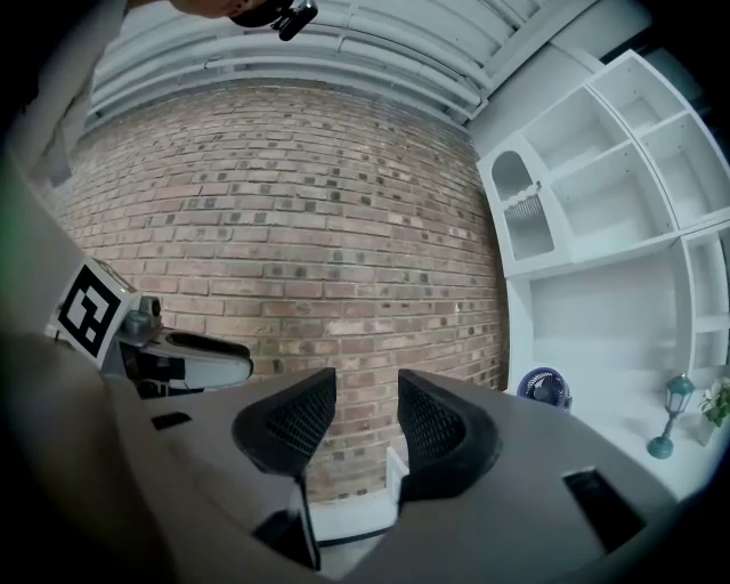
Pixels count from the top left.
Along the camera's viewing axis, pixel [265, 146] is 53.1 cm out.
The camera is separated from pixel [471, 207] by 84.3 cm.
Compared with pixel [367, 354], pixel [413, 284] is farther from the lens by 9.2 cm.
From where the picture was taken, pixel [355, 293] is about 56.4 cm away.
